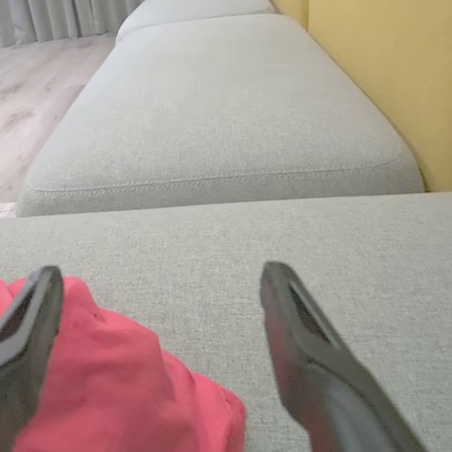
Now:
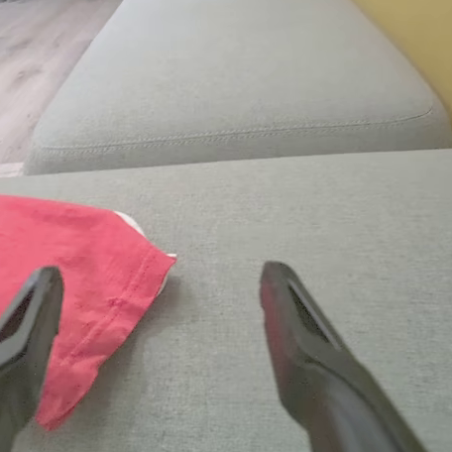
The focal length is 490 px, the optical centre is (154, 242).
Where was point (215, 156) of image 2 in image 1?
[199, 199]
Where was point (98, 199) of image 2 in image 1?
[88, 240]
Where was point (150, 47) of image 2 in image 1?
[138, 96]
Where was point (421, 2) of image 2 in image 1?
[389, 57]
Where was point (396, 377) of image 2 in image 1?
hidden
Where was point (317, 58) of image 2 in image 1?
[294, 109]
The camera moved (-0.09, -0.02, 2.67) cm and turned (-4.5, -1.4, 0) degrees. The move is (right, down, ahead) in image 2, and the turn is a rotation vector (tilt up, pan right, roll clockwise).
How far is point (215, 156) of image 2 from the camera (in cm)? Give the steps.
Match in image 1: (199, 199)
Lens distortion: small
Corrected for the turn = (199, 199) rotated by (4.5, 1.4, 0) degrees = (212, 160)
Parallax in y = 160 − 156 = 4 px, too small to triangulate
Estimated depth ≈ 61.0 cm
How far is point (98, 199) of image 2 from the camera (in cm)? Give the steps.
Match in image 1: (88, 240)
Lens distortion: small
Corrected for the turn = (88, 240) rotated by (4.5, 1.4, 0) degrees = (100, 201)
Parallax in x = 100 − 98 = 2 px, too small to triangulate
Estimated depth ≈ 43.0 cm
